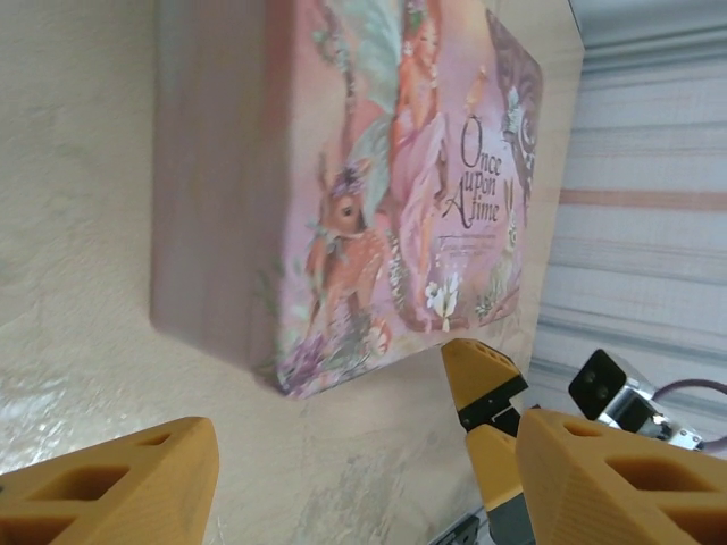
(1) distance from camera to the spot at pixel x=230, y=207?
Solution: Around 152 millimeters.
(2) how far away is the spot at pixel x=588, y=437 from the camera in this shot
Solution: Around 76 millimeters.
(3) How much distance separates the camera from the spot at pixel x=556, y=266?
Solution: Around 765 millimeters.
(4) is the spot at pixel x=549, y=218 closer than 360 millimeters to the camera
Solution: No.
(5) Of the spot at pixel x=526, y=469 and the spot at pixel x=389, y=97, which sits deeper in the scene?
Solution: The spot at pixel x=389, y=97.
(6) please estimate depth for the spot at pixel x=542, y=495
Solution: Around 81 millimeters.
